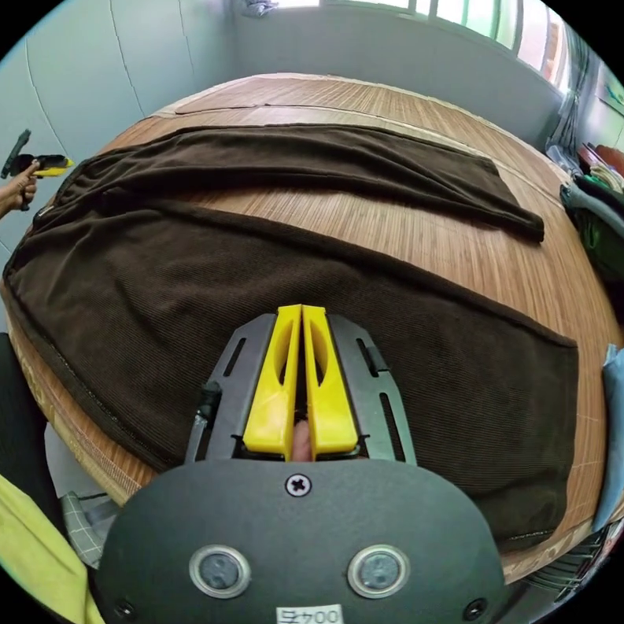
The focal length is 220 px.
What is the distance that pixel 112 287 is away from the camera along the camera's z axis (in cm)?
19.9

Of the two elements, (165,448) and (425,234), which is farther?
(425,234)

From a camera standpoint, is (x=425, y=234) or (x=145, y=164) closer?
(x=425, y=234)

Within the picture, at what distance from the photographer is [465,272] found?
0.230 m

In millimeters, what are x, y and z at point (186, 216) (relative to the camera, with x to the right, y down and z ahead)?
(-163, -126, 246)

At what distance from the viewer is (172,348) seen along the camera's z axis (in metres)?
0.171

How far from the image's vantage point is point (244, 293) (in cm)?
19.7

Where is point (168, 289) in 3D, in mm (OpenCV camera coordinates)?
(-149, -24, 199)

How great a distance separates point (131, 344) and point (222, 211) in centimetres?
18.7

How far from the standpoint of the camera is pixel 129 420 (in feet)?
0.440

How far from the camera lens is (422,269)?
0.712 feet

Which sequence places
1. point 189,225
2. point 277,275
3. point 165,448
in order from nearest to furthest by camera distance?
point 165,448 < point 277,275 < point 189,225

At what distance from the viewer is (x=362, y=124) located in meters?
0.400

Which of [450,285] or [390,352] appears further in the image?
[450,285]

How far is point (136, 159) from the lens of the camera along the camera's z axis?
33.8 centimetres

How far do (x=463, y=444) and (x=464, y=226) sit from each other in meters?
0.284

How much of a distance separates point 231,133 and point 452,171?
0.442 metres

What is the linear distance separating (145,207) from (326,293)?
1.022ft

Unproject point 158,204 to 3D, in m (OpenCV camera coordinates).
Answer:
(-0.226, -0.162, 0.257)

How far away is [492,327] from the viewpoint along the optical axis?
0.194 meters

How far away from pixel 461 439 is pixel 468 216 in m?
0.311

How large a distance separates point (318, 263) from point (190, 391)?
165 mm

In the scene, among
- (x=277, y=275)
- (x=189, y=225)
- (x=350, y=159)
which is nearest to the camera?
(x=277, y=275)
